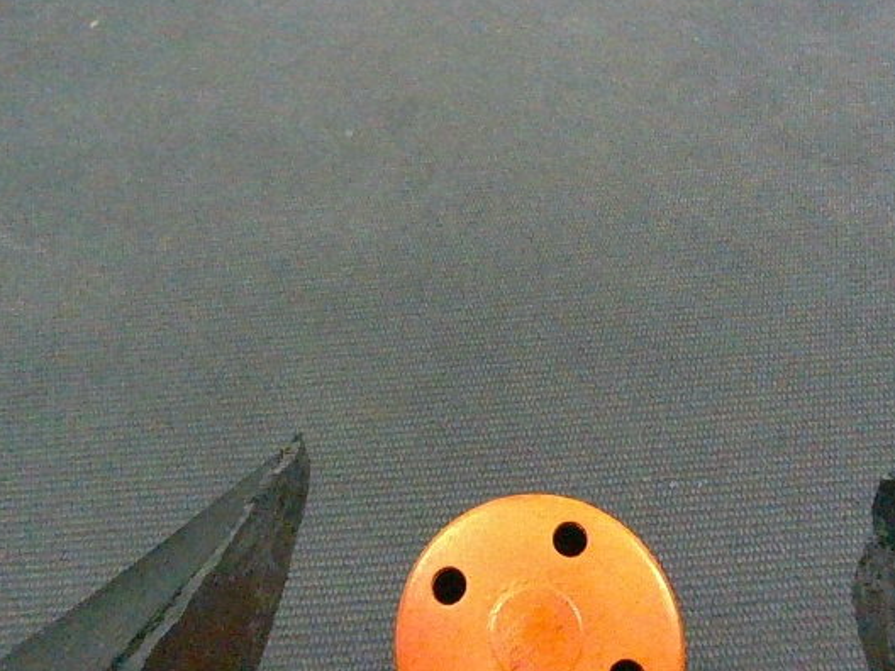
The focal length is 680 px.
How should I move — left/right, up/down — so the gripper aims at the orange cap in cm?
0.3 to the left, 2.4 down

